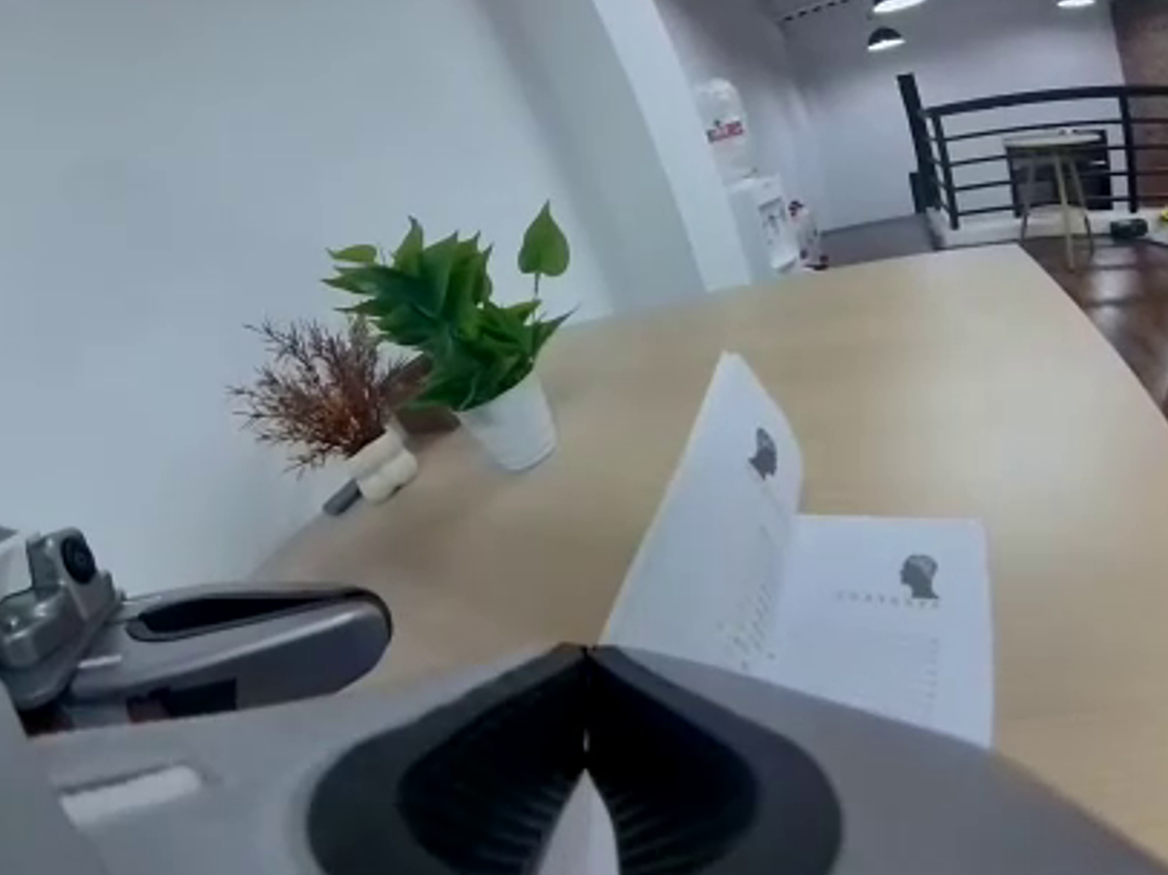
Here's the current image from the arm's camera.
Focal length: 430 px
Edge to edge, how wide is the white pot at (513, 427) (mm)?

79 millimetres.

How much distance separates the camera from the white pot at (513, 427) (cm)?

45.5 centimetres.

